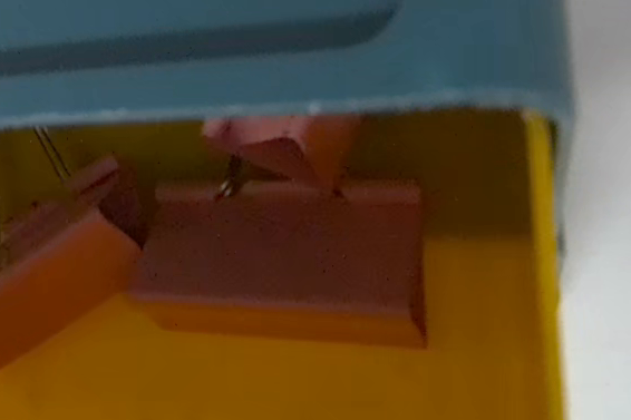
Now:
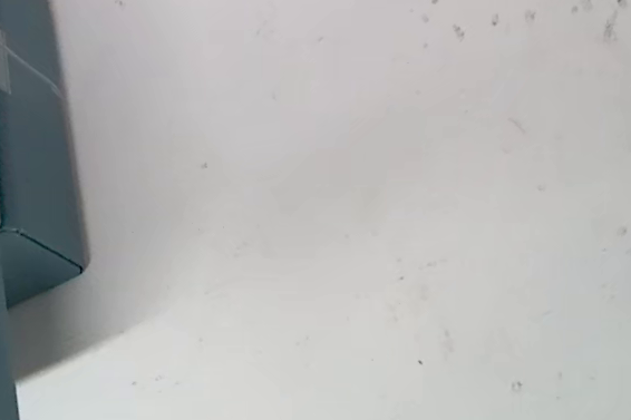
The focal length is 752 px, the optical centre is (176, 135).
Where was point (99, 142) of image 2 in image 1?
[601, 91]
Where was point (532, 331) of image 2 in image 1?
out of view
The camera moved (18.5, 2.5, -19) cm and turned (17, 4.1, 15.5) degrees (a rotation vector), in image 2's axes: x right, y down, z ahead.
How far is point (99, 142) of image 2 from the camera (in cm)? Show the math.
In image 1: (601, 91)
Lens distortion: small
Corrected for the turn = (601, 91) rotated by (-17, -4.1, -15.5) degrees = (538, 209)
Disparity in x = 538 − 99 = 439 px
Pixels from centre = 538 − 176 = 362 px
Depth = (focal length × move right − pixels from centre × move ahead) ÷ disparity = (752 × 18.5 − 362 × (-19)) ÷ 439 = (13912 − (-6878)) ÷ 439 = 20790 ÷ 439 = 47.4 cm
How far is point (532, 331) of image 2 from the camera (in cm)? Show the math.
In image 1: out of view, so can't triangulate
Depth by eye ≈ 31.7 cm
